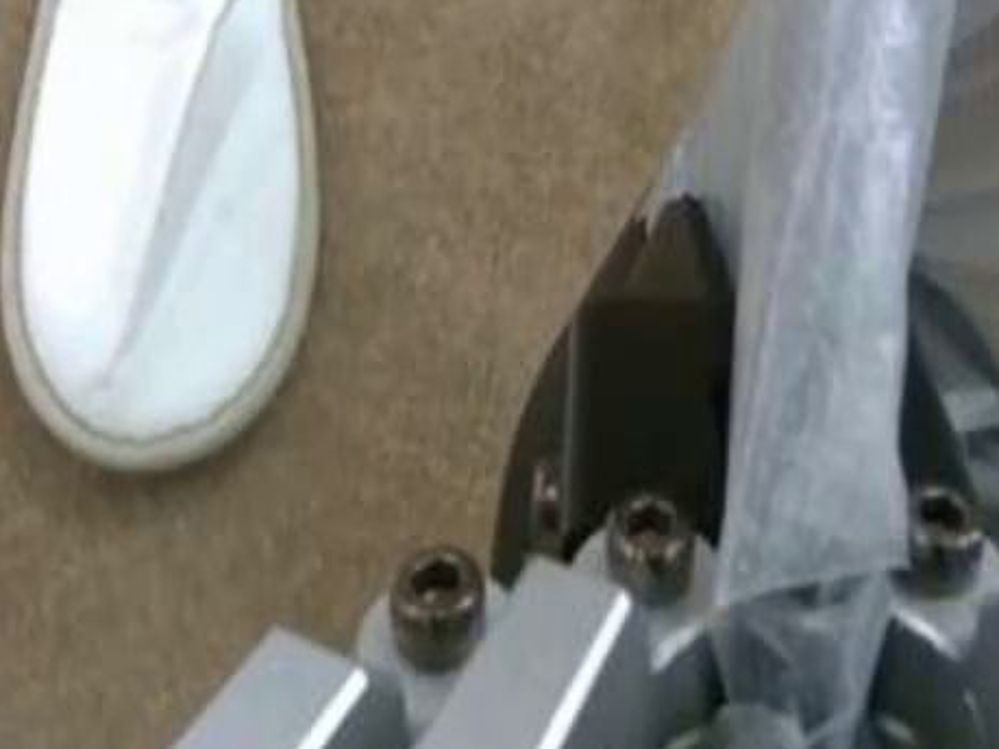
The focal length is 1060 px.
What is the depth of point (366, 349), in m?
0.414
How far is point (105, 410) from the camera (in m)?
0.363
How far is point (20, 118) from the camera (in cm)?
39.3
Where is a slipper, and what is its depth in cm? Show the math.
Position in the image: (164, 194)
Edges: (28, 64), (307, 95)
Span in the image = sqrt((307 - 28)^2 + (95 - 64)^2) = 281 px
Real span ≈ 10.3 cm
Distance from the camera = focal length * real span / span in the image = 1060 * 10.3 / 281 = 38.9 cm
